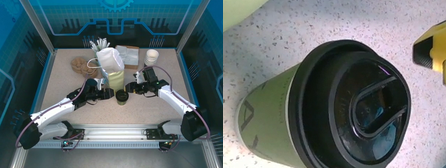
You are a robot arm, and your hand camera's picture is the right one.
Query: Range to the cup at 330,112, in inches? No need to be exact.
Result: Close to 6 inches.
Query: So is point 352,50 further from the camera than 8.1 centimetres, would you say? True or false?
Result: True
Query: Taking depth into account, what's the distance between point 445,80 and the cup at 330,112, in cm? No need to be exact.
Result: I'd say 6 centimetres.
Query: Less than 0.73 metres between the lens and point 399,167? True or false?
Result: True
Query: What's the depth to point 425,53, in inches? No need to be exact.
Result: Depth: 8 inches.
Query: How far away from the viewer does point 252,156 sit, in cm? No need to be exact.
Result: Roughly 25 centimetres from the viewpoint.
